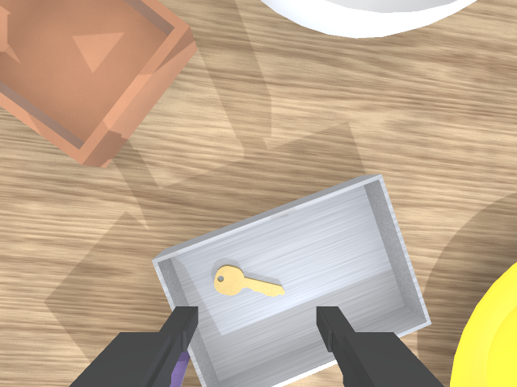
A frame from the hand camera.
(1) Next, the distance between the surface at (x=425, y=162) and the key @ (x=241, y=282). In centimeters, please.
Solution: The distance is about 14.7 cm.
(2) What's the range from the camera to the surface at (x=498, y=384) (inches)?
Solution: Depth: 6.8 in.
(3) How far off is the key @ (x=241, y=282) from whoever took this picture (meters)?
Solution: Around 0.155 m.
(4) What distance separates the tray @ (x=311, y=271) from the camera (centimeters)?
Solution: Its depth is about 16.2 cm.
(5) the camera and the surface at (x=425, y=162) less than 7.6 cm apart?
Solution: No.
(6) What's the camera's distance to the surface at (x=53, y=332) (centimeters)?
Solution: 15.5 cm.
